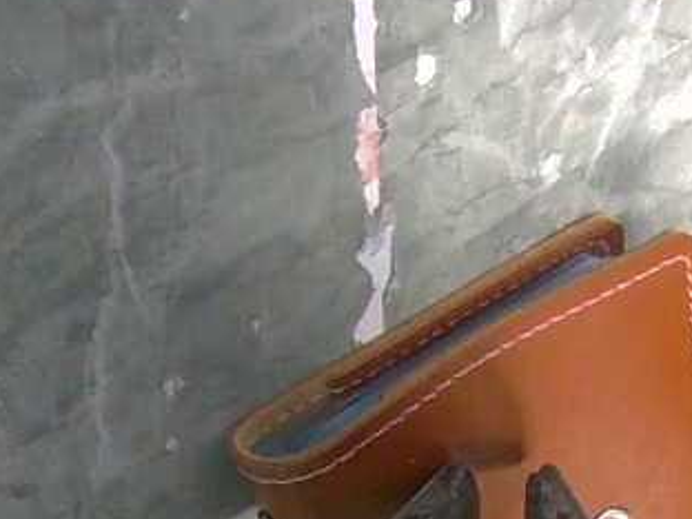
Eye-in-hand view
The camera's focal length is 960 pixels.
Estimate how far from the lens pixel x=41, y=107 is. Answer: ~104 millimetres
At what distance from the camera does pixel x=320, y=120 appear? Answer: ~123 millimetres
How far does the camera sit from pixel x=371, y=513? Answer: ~138 millimetres
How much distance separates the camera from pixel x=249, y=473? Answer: ~132 millimetres
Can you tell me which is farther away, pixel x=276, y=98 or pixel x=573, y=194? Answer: Pixel x=573, y=194
